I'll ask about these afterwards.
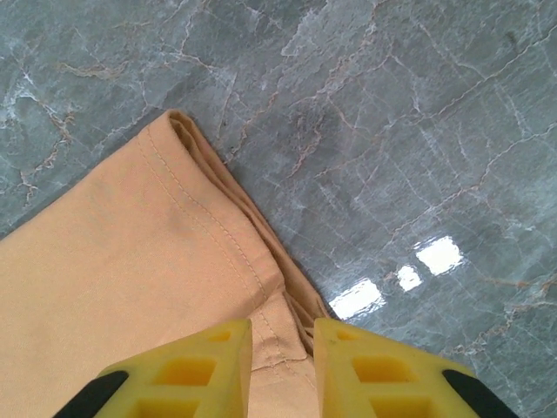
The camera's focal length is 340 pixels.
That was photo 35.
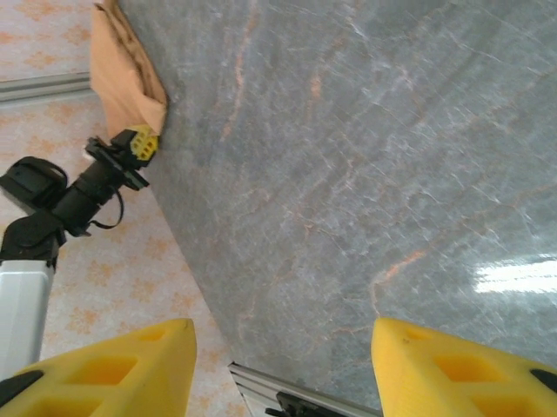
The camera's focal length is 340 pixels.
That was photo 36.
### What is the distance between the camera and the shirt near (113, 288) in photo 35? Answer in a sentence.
The range from the camera to the shirt near (113, 288) in photo 35 is 15.6 cm.

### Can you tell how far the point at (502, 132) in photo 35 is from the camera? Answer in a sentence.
The range from the camera to the point at (502, 132) in photo 35 is 13.8 cm.

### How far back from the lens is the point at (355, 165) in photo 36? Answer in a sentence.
The point at (355, 165) in photo 36 lies at roughly 29.7 cm from the camera.

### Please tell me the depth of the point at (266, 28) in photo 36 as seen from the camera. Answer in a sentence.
Measured from the camera, the point at (266, 28) in photo 36 is 31.6 cm away.

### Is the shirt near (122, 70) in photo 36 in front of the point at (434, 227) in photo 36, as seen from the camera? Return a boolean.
False

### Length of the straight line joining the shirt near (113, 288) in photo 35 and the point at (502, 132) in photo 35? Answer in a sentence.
The estimated distance from the point at (502, 132) in photo 35 to the shirt near (113, 288) in photo 35 is 18.2 cm.

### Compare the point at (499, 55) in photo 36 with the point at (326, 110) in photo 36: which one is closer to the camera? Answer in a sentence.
Between the point at (499, 55) in photo 36 and the point at (326, 110) in photo 36, the lens is nearest to the point at (499, 55) in photo 36.

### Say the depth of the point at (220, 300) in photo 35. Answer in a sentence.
The estimated depth of the point at (220, 300) in photo 35 from the camera is 15.1 cm.

